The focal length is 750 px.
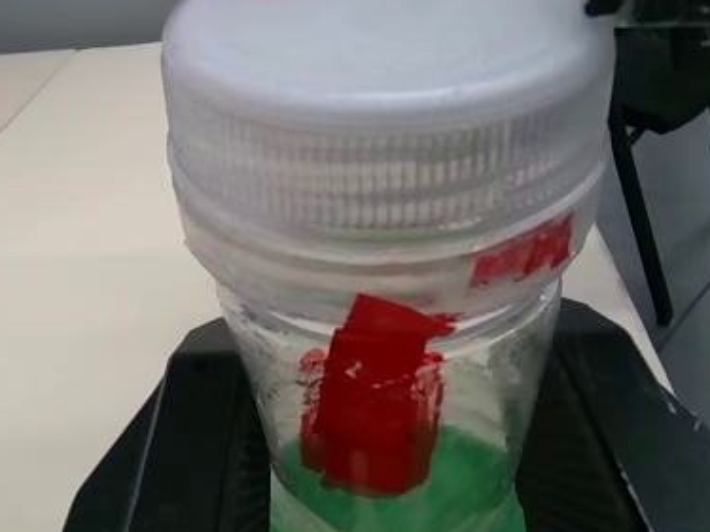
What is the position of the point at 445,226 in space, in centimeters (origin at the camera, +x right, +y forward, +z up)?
(0.6, 5.5, 0.3)

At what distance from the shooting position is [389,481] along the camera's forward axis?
0.233 ft

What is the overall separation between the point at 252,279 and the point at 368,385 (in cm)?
1.3

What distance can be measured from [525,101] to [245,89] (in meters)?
0.020

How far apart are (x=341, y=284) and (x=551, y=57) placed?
0.90 inches

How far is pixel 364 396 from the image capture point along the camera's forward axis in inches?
2.51

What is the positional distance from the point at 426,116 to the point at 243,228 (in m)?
0.016

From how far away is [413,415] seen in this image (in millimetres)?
66

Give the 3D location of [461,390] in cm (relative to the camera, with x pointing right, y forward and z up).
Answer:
(0.9, 6.6, -1.1)

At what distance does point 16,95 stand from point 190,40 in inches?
23.98

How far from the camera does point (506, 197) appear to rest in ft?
0.182

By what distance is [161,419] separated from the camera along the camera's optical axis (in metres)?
0.067

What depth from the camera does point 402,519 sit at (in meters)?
0.076

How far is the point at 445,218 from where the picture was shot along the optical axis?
2.15 inches

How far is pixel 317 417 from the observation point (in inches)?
2.64

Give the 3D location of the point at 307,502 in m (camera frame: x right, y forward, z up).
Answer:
(-0.005, 0.076, -0.024)

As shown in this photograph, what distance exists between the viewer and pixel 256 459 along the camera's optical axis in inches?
2.78
